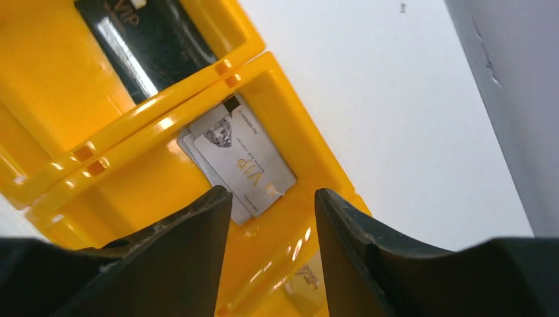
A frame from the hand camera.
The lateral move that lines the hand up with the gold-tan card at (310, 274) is 1.4 inches to the right.
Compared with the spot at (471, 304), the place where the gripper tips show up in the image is higher.
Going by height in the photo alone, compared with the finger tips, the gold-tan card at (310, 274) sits lower.
